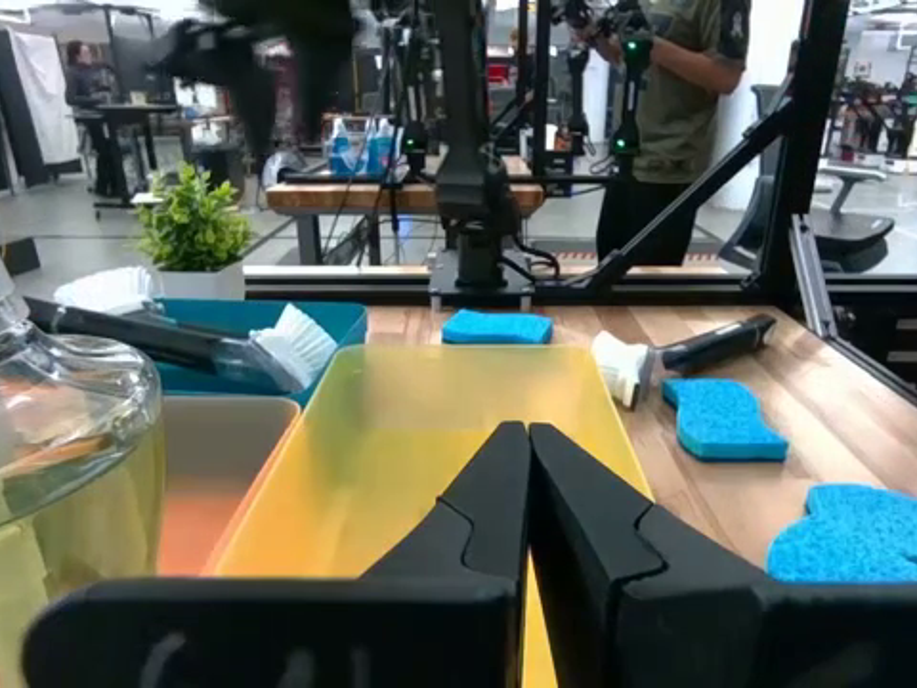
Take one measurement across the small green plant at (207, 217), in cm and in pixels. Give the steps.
True span ≈ 11.5 cm
Edge pixels: (140, 217), (245, 217)
Apparent span = 245 - 140 = 105 px
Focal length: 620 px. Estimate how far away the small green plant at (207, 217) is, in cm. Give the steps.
Depth = focal length × true span / apparent span = 620 × 11.5 / 105 = 67.9 cm
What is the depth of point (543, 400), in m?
0.48
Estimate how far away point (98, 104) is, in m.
3.96
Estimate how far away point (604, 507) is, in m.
0.07
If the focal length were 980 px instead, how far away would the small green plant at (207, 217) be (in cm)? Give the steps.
Depth = focal length × true span / apparent span = 980 × 11.5 / 105 = 107.3 cm
